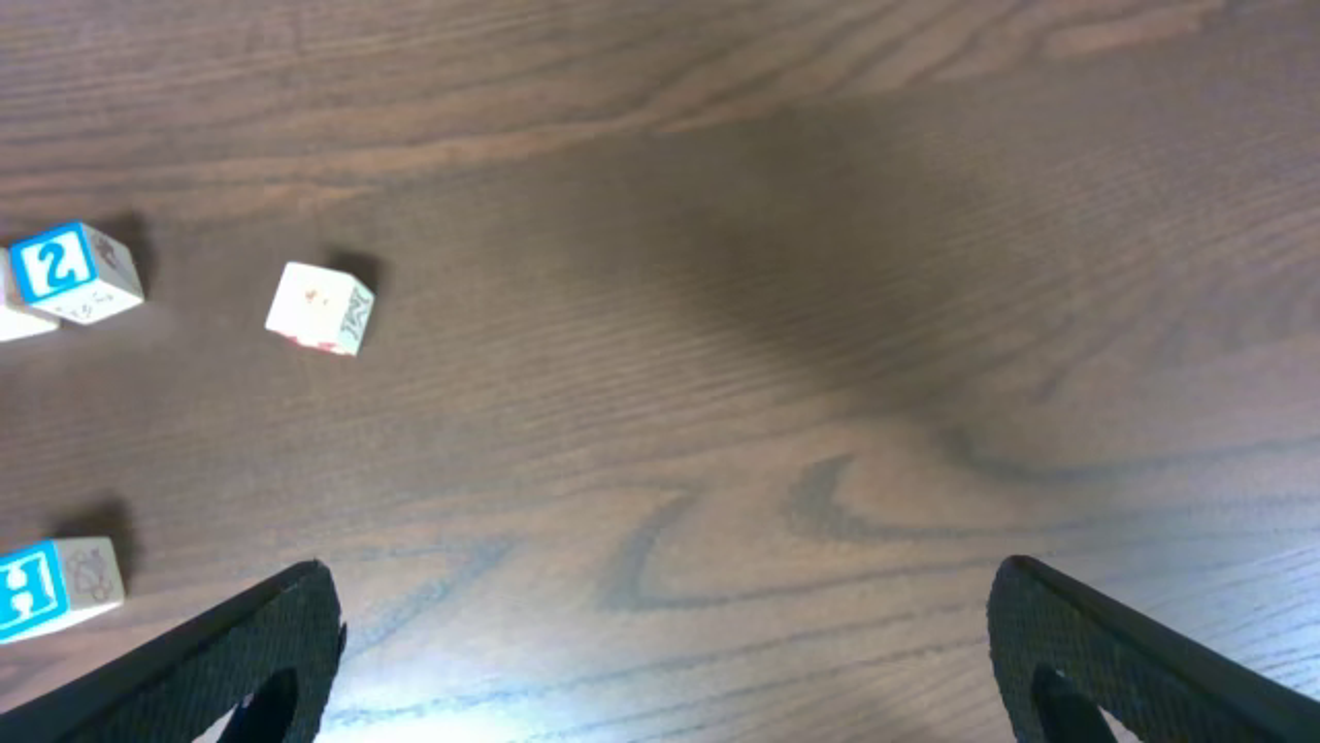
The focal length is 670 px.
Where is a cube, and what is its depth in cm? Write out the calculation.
Position in the image: (62, 585)
Opposite edges: (43, 541), (64, 625)
Size in the image = √((64 − 43)² + (625 − 541)²) = 87 px
Physical size ≈ 3.3 cm
Distance = focal length × physical size ÷ size in the image = 670 × 3.3 ÷ 87 = 25.4 cm
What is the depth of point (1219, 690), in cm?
6.0
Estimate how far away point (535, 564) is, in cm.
29.7
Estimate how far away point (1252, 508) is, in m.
0.326
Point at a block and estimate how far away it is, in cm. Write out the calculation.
Position in the image: (75, 275)
Opposite edges: (57, 227), (94, 323)
Size in the image = √((94 − 57)² + (323 − 227)²) = 103 px
Physical size ≈ 4.4 cm
Distance = focal length × physical size ÷ size in the image = 670 × 4.4 ÷ 103 = 28.6 cm
